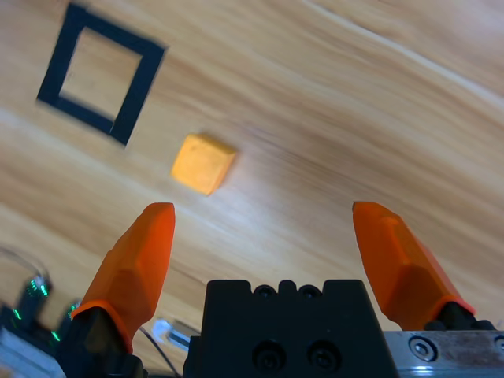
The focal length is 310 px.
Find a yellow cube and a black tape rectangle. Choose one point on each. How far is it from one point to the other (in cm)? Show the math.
Yellow cube: at (203, 164), depth: about 26.5 cm
Black tape rectangle: at (57, 53), depth: about 29.4 cm
Offset in the image plane: about 18.3 cm
Depth offset = 29.4 - 26.5 = 2.9 cm
Distance = sqrt(offset in the image plane^2 + depth offset^2) = sqrt(18.3^2 + 2.9^2) = 18.5 cm
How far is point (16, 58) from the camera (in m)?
0.299
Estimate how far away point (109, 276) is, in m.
0.095
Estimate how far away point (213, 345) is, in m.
0.065
